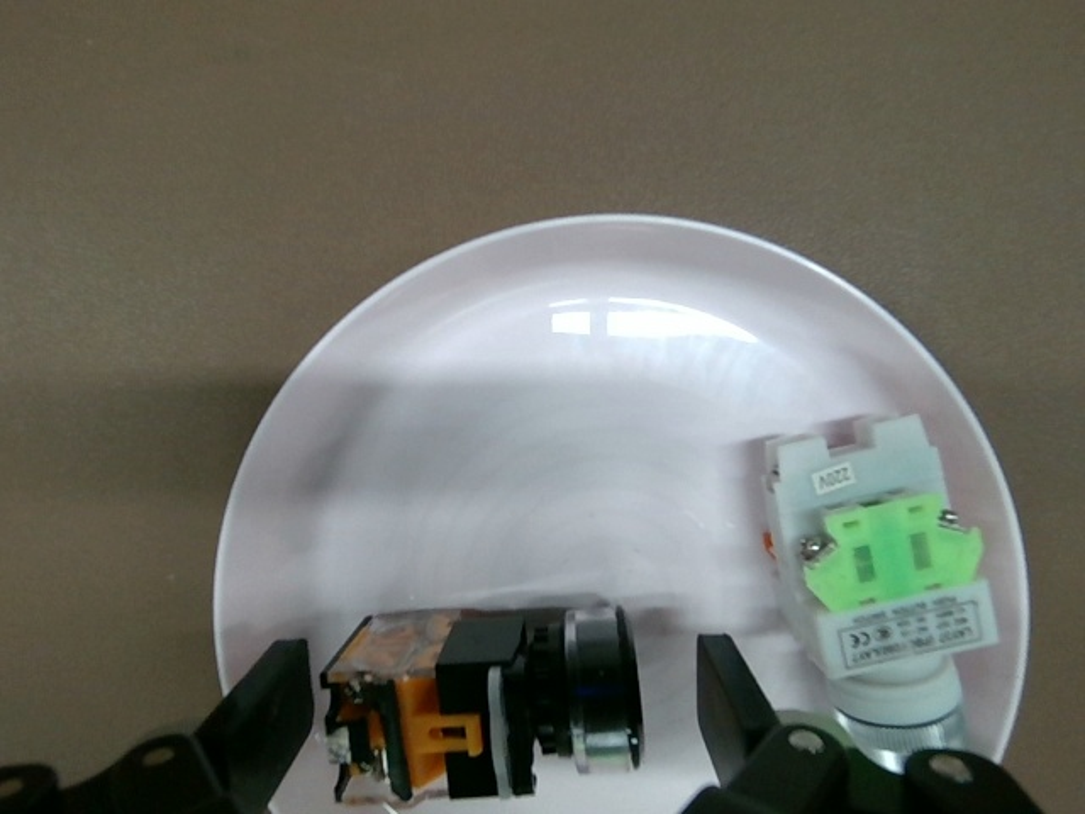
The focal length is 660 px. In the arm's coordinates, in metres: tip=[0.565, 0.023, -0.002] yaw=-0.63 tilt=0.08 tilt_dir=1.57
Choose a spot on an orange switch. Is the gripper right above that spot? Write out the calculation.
Orange switch: at (475, 704)
Going straight down, the gripper lands at: (502, 648)
Error right in the image ≈ -0.003 m
Error up in the image ≈ 0.000 m
Image right, in the arm's axes = (cos(yaw), sin(yaw)) = (cos(-0.63), sin(-0.63)) = (0.808, -0.589)
Image up, in the arm's axes = (-sin(yaw), cos(yaw)) = (0.589, 0.808)
Move = error right × image right + error up × image up = -0.003 × (0.808, -0.589) + 0.000 × (0.589, 0.808) = (-0.002, 0.002) m
Target = tip + move = (0.565, 0.023) + (-0.002, 0.002) = (0.563, 0.025) m
Distance to move = √((-0.002)² + 0.002²) = 0.003 m
Lined up (within 0.02 m)? 0.003 < 0.02, so yes
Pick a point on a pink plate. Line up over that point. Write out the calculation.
Pink plate: at (560, 407)
Going straight down, the gripper lands at: (502, 648)
Error right in the image ≈ 0.016 m
Error up in the image ≈ 0.060 m
Image right, in the arm's axes = (cos(yaw), sin(yaw)) = (cos(-0.63), sin(-0.63)) = (0.808, -0.589)
Image up, in the arm's axes = (-sin(yaw), cos(yaw)) = (0.589, 0.808)
Move = error right × image right + error up × image up = 0.016 × (0.808, -0.589) + 0.060 × (0.589, 0.808) = (0.048, 0.039) m
Target = tip + move = (0.565, 0.023) + (0.048, 0.039) = (0.613, 0.062) m
Distance to move = √(0.048² + 0.039²) = 0.062 m
Lined up already (within 0.02 m)? 0.062 ≥ 0.02, so no
